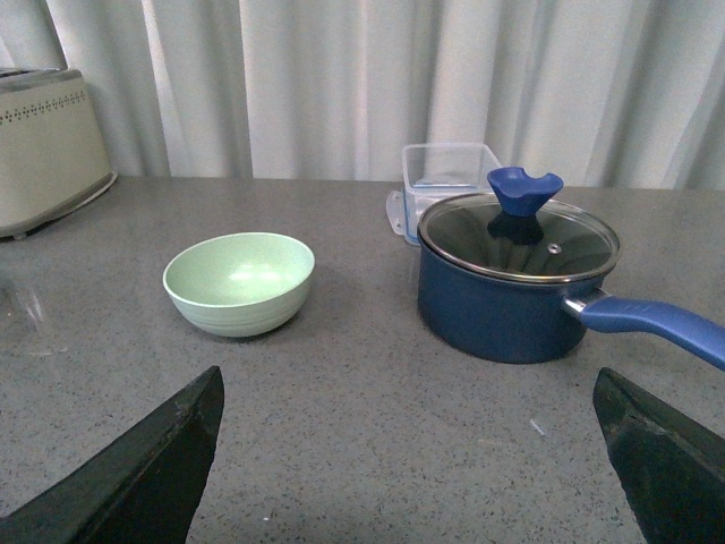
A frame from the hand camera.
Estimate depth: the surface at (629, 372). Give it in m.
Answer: approximately 0.371 m
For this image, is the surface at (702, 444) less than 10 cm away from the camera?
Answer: yes
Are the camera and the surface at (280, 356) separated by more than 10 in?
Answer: yes
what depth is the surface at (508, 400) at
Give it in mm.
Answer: approximately 345 mm
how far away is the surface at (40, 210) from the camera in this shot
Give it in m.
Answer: approximately 0.599 m
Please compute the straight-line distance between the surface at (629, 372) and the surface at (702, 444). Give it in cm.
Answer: approximately 34.3 cm
